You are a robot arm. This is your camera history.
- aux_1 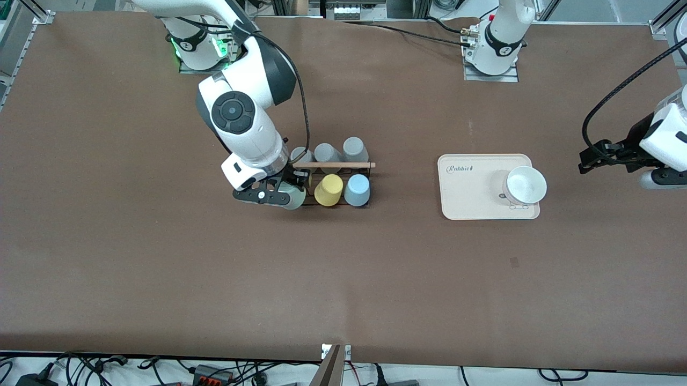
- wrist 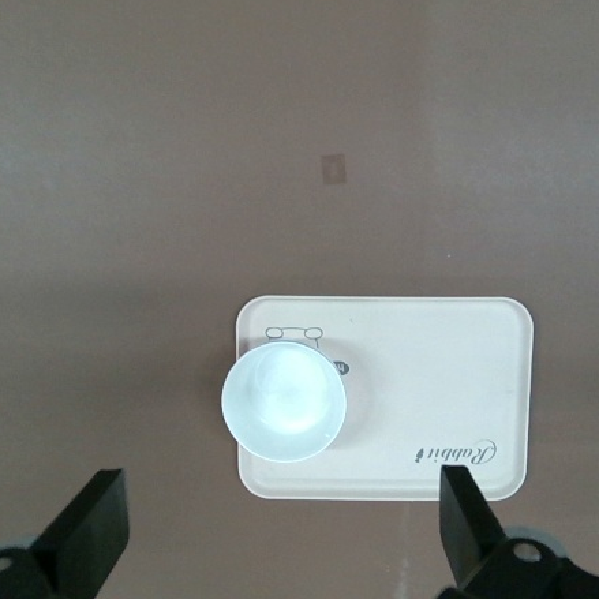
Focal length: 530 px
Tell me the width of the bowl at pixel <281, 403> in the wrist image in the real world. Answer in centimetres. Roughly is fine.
12 centimeters.
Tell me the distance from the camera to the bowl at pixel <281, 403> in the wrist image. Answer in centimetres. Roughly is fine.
55 centimeters.
